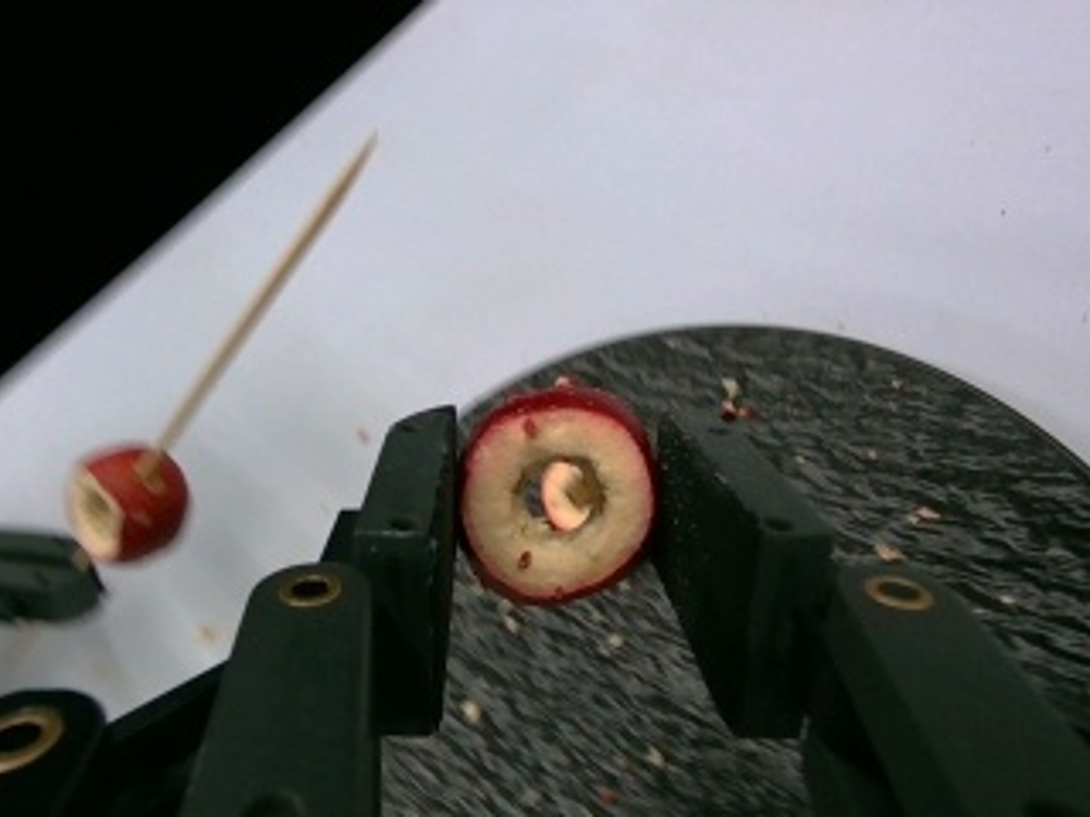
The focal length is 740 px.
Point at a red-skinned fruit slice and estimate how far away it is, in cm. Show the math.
Pixel: (556, 491)
Endpoints: (548, 390), (566, 601)
Size in the image = sqrt((566 - 548)^2 + (601 - 390)^2) = 212 px
True size ≈ 2.8 cm
Distance from the camera = focal length * true size / size in the image = 740 * 2.8 / 212 = 9.8 cm
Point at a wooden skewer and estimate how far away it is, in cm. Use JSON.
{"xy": [335, 195], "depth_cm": 41.2}
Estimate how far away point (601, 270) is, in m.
0.288
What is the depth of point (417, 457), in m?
0.090
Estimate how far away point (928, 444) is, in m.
0.179
